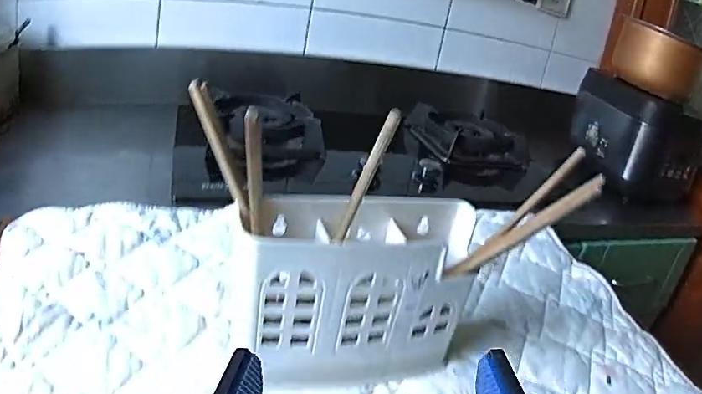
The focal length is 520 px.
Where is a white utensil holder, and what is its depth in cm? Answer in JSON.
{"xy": [370, 307], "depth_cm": 38.3}
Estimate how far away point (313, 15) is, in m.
1.057
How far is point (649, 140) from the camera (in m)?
0.937
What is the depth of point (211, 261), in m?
0.535
